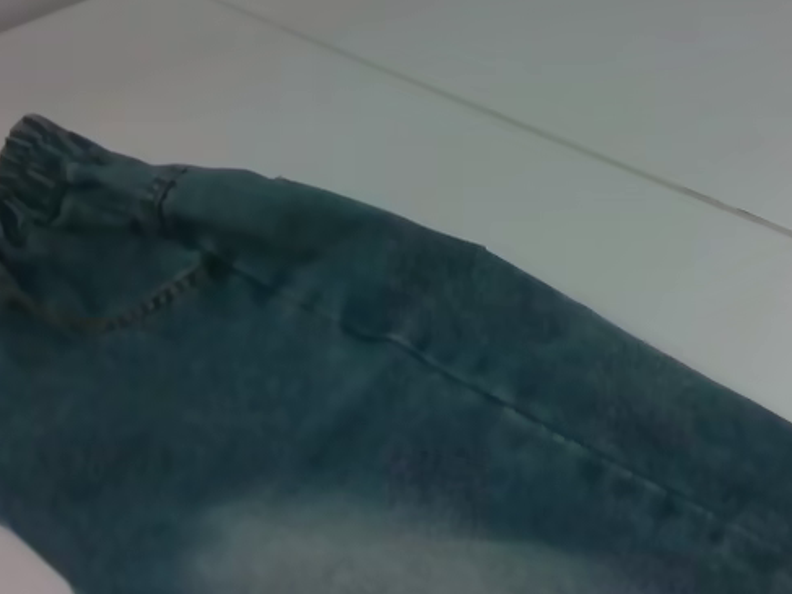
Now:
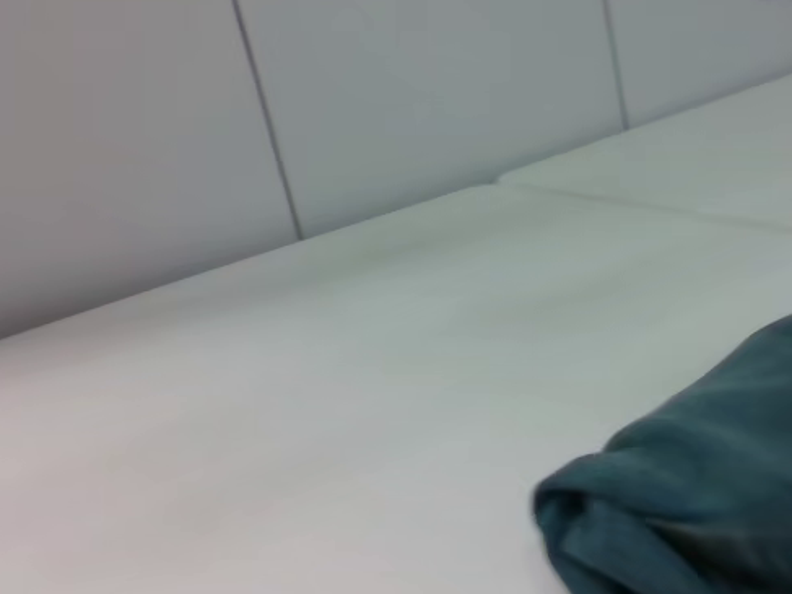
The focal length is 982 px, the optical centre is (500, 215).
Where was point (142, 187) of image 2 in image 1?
out of view
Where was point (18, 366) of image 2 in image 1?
out of view
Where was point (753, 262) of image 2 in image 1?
[414, 155]
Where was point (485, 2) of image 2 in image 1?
out of view
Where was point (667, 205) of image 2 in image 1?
[348, 41]
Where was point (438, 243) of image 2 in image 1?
[78, 85]
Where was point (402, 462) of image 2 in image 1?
out of view
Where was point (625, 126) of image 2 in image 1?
out of view
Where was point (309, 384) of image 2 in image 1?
out of view
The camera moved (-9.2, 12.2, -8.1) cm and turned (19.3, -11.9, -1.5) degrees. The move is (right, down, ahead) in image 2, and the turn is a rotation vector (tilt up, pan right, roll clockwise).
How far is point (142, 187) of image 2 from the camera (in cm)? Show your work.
In image 1: out of view, so can't triangulate
Depth ≈ 79.9 cm
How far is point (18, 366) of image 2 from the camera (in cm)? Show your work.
In image 1: out of view, so can't triangulate
Depth ≈ 69.4 cm
